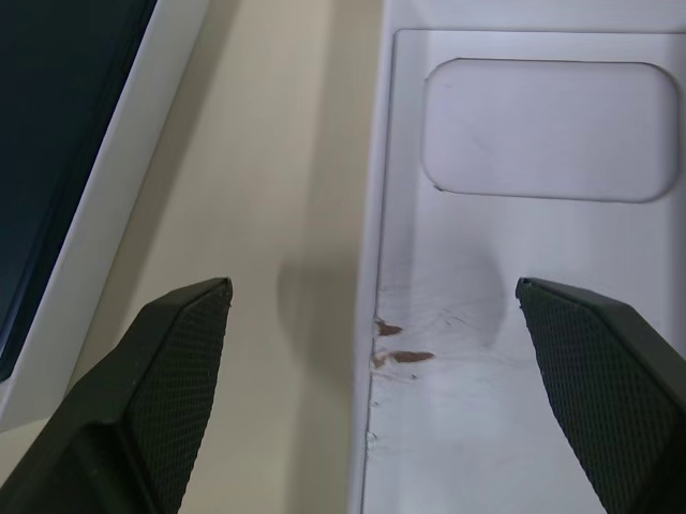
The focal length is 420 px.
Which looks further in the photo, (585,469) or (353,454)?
(353,454)

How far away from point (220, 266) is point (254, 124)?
0.046 meters

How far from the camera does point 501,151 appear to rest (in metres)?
0.113

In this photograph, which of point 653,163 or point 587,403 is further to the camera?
point 653,163

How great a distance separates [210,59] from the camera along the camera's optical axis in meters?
0.136

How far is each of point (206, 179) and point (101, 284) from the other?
0.043m

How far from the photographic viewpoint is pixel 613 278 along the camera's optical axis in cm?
10.6

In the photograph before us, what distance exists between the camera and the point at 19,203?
111 millimetres

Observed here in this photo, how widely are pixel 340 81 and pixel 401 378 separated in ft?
0.292

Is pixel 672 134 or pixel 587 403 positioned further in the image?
pixel 672 134

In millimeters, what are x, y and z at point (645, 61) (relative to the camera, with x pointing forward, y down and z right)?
(113, -53, 83)

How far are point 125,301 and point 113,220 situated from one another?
0.024 m

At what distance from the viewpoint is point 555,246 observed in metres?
0.108

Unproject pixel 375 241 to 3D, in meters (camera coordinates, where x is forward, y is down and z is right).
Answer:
(0.116, -0.004, 0.010)

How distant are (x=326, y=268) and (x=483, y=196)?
4.7 cm

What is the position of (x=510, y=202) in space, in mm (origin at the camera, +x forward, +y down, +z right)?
(110, -14, 45)

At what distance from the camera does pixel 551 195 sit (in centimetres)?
11.0

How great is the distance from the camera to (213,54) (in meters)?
0.136

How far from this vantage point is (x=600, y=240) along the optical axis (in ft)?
0.351

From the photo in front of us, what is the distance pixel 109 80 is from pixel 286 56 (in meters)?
0.053

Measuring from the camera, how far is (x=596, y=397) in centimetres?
7.1
